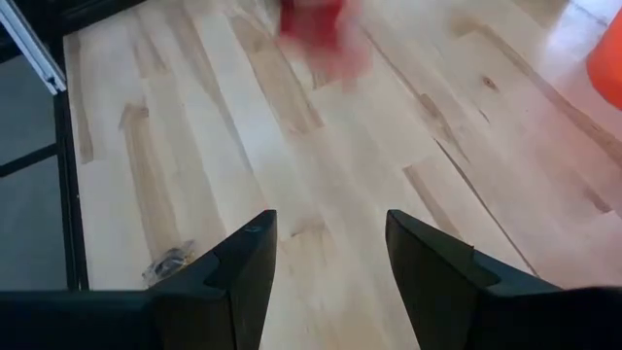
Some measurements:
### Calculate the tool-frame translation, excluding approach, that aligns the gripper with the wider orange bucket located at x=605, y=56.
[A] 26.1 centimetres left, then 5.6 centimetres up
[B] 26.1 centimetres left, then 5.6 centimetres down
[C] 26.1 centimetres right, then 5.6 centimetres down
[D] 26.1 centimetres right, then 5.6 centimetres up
[D] 26.1 centimetres right, then 5.6 centimetres up

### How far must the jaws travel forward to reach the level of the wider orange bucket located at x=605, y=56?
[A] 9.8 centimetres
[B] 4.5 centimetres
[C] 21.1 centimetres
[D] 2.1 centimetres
[C] 21.1 centimetres

